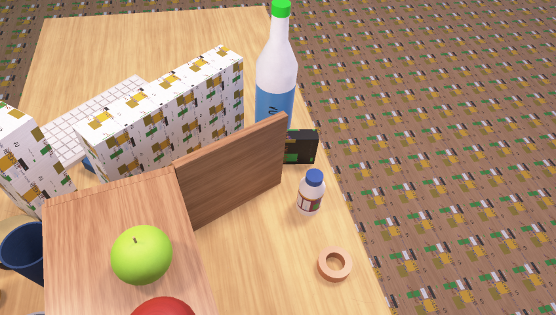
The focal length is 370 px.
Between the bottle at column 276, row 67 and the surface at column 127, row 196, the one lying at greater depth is the bottle at column 276, row 67.
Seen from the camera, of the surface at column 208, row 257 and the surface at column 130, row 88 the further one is the surface at column 130, row 88.
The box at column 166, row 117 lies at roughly 0.59 m from the camera.
